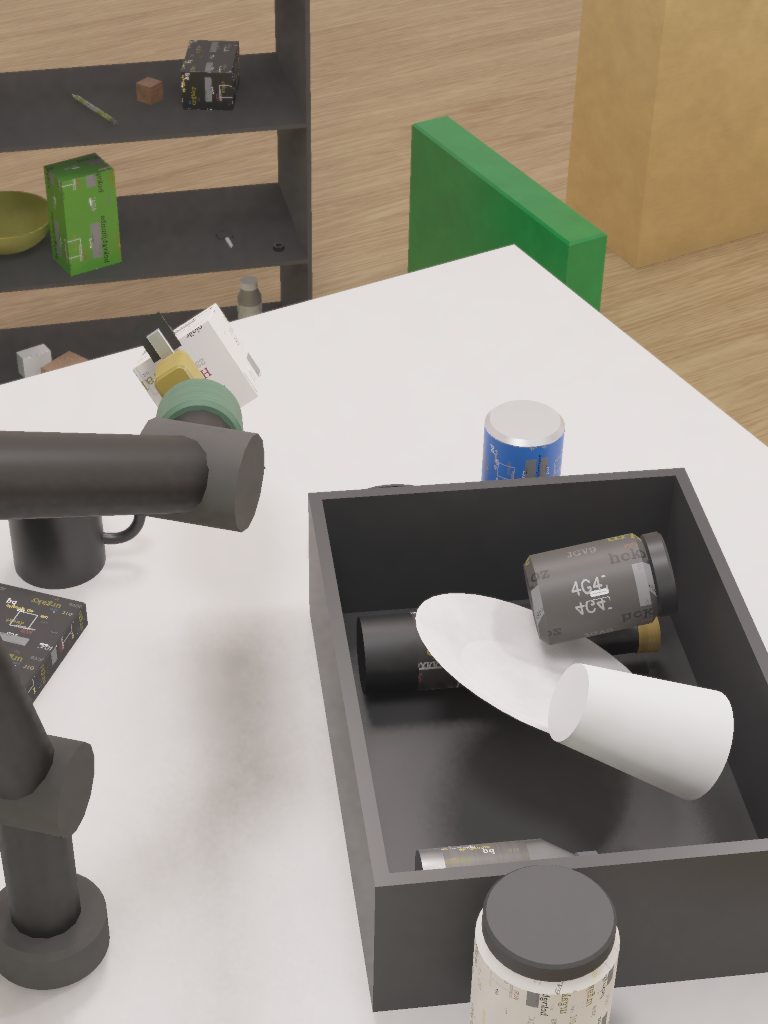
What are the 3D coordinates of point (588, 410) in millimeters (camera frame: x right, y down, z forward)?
(193, -96, 1734)

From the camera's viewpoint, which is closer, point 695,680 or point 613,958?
point 613,958

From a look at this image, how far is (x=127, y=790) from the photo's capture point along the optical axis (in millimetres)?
1333

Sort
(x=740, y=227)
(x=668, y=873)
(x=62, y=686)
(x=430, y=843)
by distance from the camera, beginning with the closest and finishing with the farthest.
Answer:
(x=668, y=873)
(x=430, y=843)
(x=62, y=686)
(x=740, y=227)

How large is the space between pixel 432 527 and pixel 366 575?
0.068 metres

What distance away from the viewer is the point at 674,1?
314.1 cm

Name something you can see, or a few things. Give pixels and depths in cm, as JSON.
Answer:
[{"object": "jar", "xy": [600, 587], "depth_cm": 132.8}]

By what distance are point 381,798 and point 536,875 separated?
0.825 feet

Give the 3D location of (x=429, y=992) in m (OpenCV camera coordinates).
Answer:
(0.029, 0.308, 1.177)

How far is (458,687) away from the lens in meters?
1.422

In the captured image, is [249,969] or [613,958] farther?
[249,969]

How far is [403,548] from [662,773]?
1.107 feet

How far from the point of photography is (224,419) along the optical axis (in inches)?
45.74

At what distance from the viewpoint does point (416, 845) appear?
129.1 centimetres

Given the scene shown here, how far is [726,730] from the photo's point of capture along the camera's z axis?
3.938 ft

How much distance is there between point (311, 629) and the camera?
4.848 feet

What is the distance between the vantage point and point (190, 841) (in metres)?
1.295

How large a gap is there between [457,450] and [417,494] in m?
0.259
